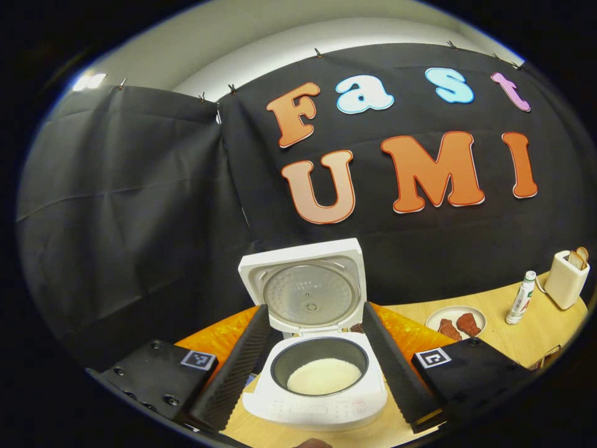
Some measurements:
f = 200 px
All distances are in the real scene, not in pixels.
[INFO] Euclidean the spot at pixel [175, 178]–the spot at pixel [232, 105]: 67 centimetres
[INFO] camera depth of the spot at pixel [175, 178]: 71 centimetres
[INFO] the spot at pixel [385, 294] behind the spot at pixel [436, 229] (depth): 15 centimetres
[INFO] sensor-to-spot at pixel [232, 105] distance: 97 centimetres
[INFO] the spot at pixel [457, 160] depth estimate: 50 centimetres
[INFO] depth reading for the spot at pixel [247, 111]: 92 centimetres
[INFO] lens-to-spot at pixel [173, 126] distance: 72 centimetres
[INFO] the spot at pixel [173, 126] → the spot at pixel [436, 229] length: 127 centimetres
